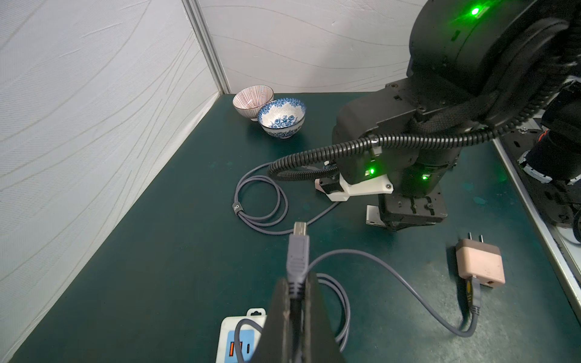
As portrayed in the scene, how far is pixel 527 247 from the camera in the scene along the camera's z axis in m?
0.283

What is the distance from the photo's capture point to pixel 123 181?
45.4cm

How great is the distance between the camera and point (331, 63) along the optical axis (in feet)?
1.969

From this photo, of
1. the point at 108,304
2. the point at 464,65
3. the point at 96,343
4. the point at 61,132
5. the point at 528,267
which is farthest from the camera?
the point at 61,132

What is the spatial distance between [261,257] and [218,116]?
0.451 meters

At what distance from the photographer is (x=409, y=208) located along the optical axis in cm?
23.6

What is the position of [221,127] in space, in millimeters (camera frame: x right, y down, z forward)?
(-189, -130, 590)

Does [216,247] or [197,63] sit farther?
[197,63]

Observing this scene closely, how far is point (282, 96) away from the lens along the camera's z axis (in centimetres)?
65.0

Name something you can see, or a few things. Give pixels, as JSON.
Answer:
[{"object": "grey cable plug", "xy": [297, 251]}, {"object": "coiled grey cable", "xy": [261, 201]}]

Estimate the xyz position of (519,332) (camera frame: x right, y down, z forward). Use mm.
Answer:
(265, 169, 232)

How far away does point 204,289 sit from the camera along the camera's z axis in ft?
1.041

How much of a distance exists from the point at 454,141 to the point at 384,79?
1.723 ft

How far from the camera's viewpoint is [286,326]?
68 millimetres

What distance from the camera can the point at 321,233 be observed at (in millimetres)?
342

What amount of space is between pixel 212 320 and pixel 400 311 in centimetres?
25.4

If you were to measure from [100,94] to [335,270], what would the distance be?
1.741ft

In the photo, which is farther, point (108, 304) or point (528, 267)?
point (108, 304)
